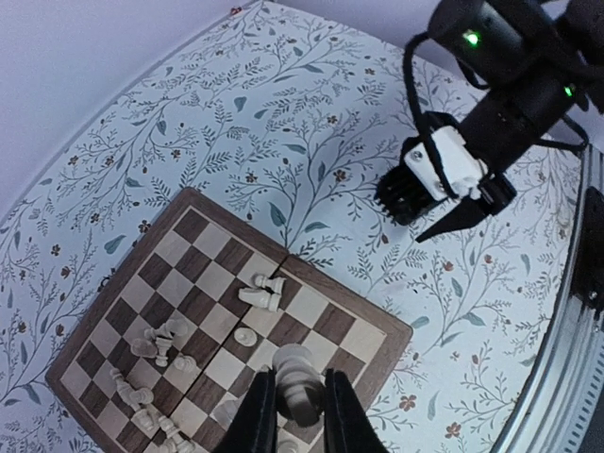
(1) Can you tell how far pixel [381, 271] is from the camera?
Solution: 331 mm
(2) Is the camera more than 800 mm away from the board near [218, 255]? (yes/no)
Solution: no
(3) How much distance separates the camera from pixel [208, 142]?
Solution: 403 mm
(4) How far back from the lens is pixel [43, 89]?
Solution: 347 mm
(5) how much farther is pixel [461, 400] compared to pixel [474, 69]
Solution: 90 mm
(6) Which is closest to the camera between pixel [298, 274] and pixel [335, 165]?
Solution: pixel [298, 274]
